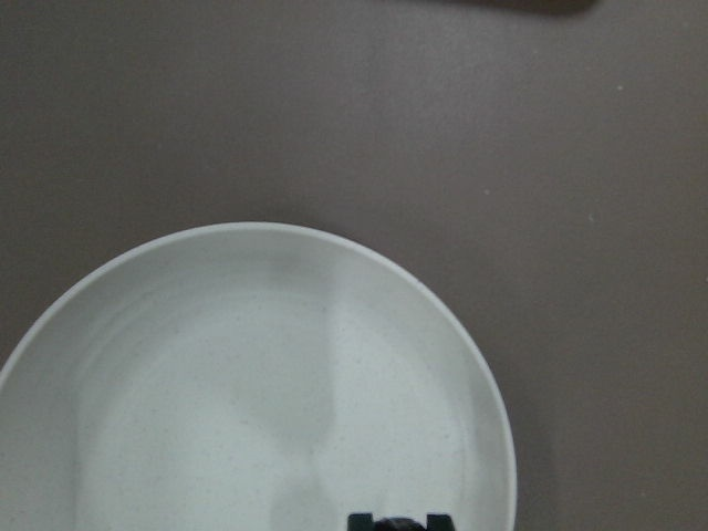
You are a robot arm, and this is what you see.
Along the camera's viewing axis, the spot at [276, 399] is 21.4 centimetres out.
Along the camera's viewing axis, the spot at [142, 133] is 22.0 centimetres out.
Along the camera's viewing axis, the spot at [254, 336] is 21.5 centimetres out.
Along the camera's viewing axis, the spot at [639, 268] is 24.5 centimetres out.
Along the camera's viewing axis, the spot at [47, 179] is 21.4 centimetres out.
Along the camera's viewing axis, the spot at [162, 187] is 21.9 centimetres out.
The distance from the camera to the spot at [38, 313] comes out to 20.9 centimetres.
